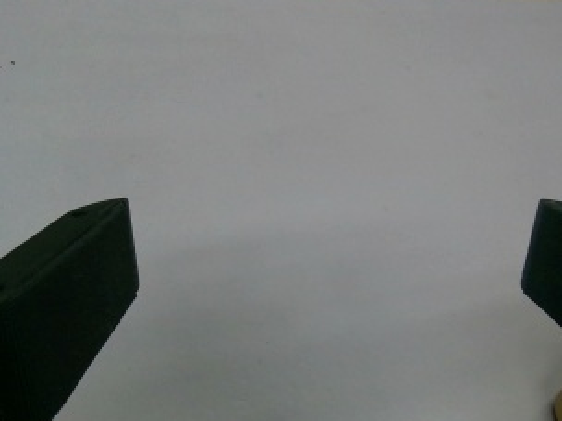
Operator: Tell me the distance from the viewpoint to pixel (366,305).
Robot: Around 17.9 centimetres
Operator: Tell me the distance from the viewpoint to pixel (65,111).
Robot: Around 21.5 centimetres
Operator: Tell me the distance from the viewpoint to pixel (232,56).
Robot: Around 26.6 centimetres
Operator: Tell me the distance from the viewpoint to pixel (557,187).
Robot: Around 24.5 centimetres
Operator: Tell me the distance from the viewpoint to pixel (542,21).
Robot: Around 38.1 centimetres
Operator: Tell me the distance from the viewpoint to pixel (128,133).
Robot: Around 21.4 centimetres
